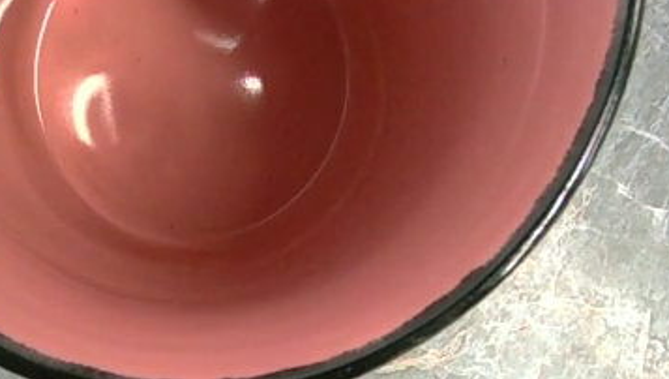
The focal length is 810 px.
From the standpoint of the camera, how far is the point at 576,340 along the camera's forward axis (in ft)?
0.683

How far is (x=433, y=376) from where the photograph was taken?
203 mm

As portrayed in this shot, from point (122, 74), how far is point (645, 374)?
149 mm

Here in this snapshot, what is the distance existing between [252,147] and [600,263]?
108 mm

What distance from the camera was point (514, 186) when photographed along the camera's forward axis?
0.085m

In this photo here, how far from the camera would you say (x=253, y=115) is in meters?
0.141

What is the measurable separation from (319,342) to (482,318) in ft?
0.433

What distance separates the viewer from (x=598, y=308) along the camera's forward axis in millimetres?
209

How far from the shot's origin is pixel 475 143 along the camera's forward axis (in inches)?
3.89

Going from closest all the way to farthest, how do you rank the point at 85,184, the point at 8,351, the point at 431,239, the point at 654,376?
the point at 8,351 < the point at 431,239 < the point at 85,184 < the point at 654,376

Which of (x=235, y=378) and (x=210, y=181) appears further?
(x=210, y=181)

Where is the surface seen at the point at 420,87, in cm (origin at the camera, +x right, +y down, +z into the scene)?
(1.2, -1.4, 11.8)

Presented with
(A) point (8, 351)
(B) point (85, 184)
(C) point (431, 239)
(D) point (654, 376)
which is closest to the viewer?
(A) point (8, 351)

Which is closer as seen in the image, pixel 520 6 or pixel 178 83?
pixel 520 6

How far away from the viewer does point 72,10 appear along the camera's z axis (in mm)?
130

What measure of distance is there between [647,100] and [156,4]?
133mm

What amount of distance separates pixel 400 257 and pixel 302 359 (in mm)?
20

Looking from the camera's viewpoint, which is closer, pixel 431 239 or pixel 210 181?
pixel 431 239

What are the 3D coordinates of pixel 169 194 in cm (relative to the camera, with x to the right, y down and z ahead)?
(-2.9, 0.1, 13.9)

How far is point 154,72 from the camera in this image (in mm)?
137

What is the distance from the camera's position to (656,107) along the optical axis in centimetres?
21.5

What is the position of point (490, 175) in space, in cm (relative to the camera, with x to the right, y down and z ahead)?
(1.6, -0.1, 9.1)
